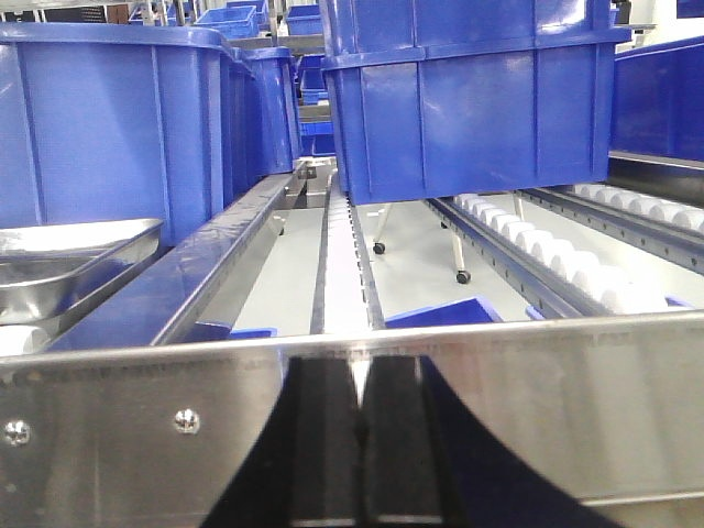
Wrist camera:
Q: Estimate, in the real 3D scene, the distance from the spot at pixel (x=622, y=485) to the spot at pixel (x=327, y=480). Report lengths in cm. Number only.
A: 17.1
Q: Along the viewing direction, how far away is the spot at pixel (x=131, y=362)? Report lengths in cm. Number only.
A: 19.4
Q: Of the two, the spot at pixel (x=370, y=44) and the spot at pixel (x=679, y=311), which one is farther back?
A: spot at pixel (x=370, y=44)
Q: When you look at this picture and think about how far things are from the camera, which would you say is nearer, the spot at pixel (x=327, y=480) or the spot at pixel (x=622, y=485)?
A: spot at pixel (x=327, y=480)
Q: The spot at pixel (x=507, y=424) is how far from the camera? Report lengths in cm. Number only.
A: 20.0
